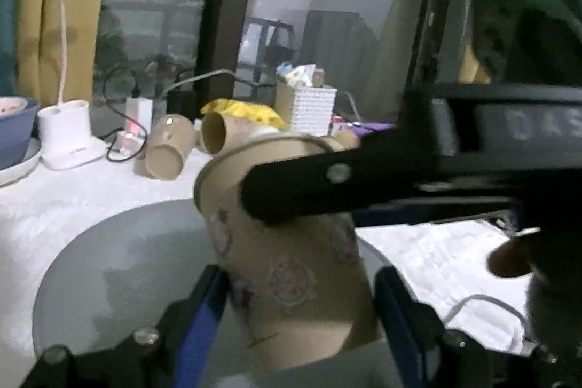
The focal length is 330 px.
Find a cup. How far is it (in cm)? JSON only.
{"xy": [301, 293], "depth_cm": 10.1}
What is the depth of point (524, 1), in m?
0.079
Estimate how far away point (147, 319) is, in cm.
19.4
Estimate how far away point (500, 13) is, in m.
0.100
